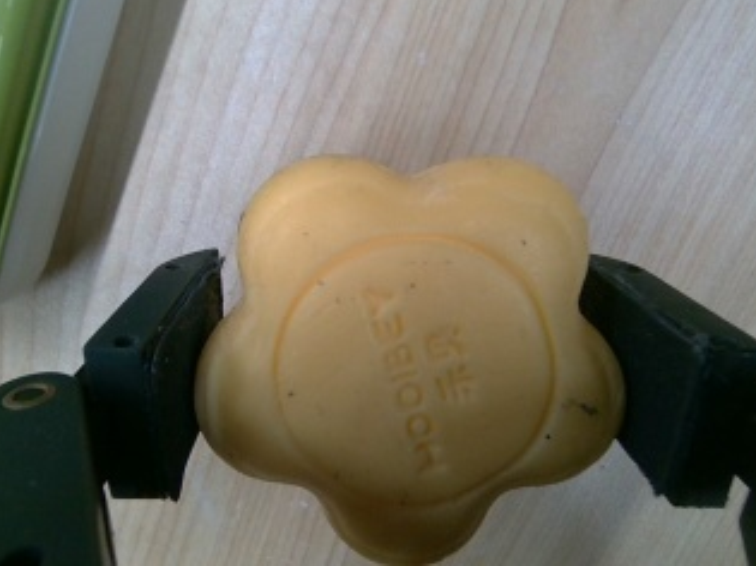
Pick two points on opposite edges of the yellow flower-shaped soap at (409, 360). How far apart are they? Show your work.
Actual size ≈ 5.6 cm
Endpoints: (202, 360), (613, 360)
Size in pixels = 613 - 202 = 411 px
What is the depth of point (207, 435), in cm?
7.0
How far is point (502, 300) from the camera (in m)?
0.064
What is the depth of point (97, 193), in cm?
12.5
